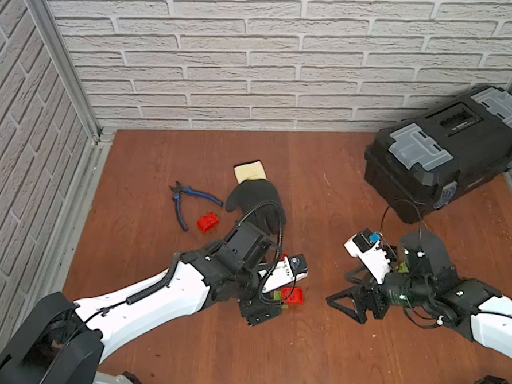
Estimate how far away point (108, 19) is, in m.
0.999
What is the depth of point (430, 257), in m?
0.645
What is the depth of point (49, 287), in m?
0.950
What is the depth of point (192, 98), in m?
1.185
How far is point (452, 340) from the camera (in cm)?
86.2
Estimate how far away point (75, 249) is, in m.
0.998
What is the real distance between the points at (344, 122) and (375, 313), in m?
0.665
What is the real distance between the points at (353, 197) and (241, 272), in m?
0.480
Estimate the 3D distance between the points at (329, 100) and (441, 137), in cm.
33.6
